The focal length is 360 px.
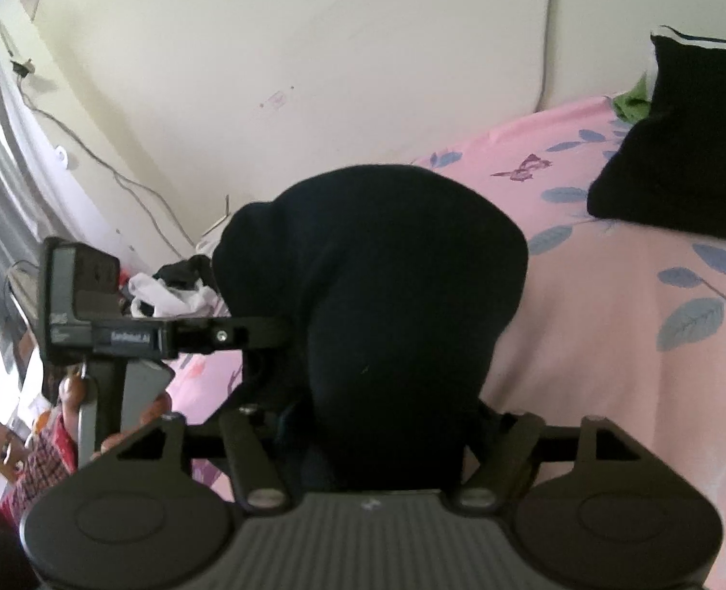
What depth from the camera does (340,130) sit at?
0.528m

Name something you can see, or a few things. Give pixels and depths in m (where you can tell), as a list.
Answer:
- green cloth (632, 102): 0.225 m
- folded black garment (671, 155)

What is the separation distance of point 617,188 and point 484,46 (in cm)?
28.4

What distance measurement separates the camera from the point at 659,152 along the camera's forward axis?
6.17 inches

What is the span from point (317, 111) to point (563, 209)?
16.51 inches

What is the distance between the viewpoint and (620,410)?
0.399 ft

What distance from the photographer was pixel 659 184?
6.45 inches

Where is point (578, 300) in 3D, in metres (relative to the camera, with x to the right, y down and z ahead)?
(0.122, 0.002, 0.178)

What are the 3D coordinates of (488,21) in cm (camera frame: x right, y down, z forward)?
(14.8, -33.5, 32.3)

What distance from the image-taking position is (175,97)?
0.575m

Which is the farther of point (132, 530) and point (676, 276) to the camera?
point (676, 276)

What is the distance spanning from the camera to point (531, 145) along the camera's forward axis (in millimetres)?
353

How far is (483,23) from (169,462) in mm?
490

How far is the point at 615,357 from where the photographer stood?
5.53 inches

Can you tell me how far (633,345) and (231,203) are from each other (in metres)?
0.775

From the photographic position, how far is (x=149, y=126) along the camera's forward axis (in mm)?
657

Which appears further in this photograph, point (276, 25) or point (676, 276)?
point (276, 25)

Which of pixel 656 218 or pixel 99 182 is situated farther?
pixel 99 182
